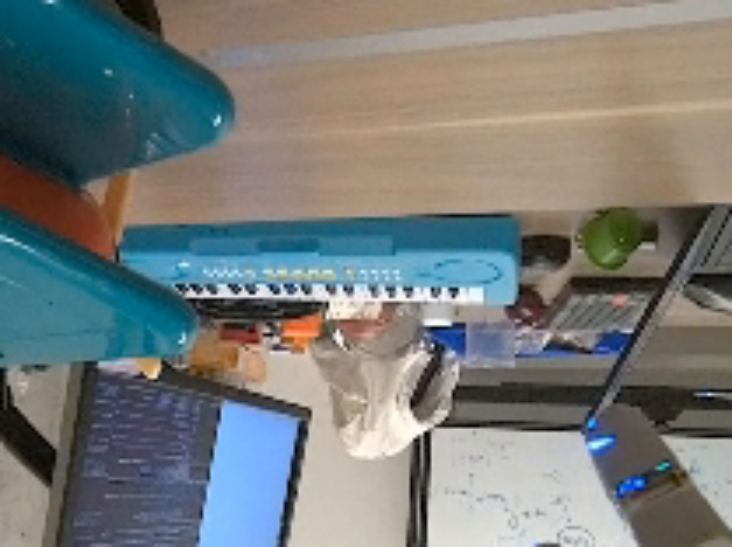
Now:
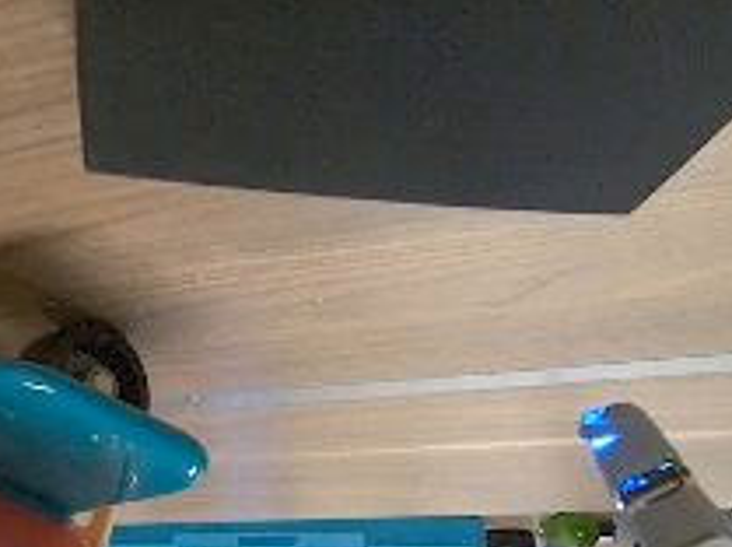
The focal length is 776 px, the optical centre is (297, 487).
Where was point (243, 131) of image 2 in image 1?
out of view
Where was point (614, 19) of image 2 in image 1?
out of view
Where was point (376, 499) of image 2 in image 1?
[408, 192]
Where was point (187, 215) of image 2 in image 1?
out of view
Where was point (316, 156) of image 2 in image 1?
out of view
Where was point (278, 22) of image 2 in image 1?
out of view
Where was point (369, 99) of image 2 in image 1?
out of view
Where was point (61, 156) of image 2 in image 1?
out of view
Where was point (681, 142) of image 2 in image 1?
out of view
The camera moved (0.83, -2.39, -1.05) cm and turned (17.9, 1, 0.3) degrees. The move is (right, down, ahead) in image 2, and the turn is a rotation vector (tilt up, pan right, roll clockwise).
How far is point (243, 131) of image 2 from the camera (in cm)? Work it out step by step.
In image 1: out of view, so can't triangulate
Depth ≈ 20.7 cm
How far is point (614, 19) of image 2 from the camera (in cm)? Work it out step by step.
In image 1: out of view, so can't triangulate
Depth ≈ 18.0 cm
